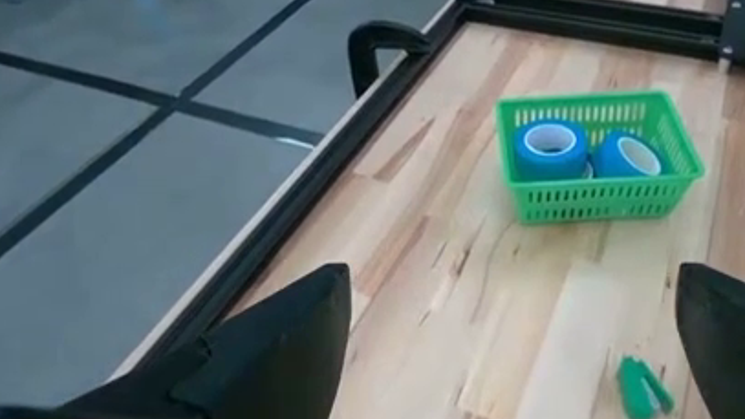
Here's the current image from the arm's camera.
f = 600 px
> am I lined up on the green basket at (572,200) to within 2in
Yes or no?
no
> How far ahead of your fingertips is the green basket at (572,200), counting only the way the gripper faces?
13.4in more.
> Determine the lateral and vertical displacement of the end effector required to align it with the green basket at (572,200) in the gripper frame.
Move 2.9in to the right and 4.6in down.
